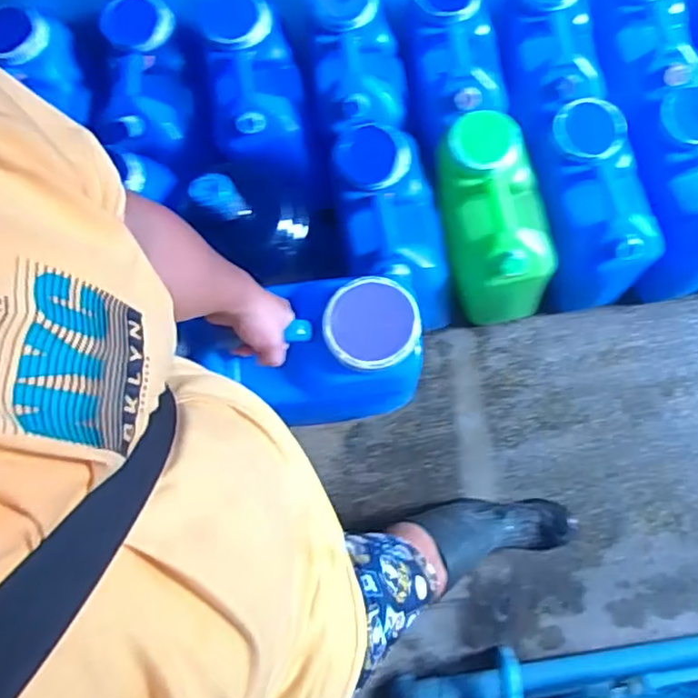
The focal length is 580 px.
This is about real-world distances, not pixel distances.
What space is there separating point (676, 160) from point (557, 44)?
12.98 inches

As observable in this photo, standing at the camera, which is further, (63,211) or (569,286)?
(569,286)

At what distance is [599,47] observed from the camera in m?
1.061

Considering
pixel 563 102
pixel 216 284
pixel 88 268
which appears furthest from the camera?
pixel 563 102

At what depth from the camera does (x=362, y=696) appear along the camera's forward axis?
4.166 feet

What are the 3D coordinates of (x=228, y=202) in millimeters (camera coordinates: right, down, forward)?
(-189, -249, 1004)

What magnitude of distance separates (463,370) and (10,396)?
3.765 feet

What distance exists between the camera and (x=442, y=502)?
126.4cm

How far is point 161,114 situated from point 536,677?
130.2 centimetres

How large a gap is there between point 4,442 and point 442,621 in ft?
3.910

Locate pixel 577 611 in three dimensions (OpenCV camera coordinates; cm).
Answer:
(47.6, 53.3, 119.9)

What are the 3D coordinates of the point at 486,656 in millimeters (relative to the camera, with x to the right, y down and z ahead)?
(287, 604, 1213)

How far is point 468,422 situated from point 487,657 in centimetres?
45.6

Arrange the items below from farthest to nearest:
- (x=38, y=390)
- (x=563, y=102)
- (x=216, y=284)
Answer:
(x=563, y=102) > (x=216, y=284) > (x=38, y=390)

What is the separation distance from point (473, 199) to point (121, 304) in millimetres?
841

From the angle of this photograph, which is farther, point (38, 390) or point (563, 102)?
point (563, 102)

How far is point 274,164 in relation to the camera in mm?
1134

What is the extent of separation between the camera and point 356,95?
1045 mm

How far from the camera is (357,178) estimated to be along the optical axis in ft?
3.357

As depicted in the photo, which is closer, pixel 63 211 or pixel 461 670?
pixel 63 211

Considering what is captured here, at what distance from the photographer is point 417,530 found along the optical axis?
94.8 cm

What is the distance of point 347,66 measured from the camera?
1.086m

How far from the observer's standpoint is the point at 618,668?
3.601 ft
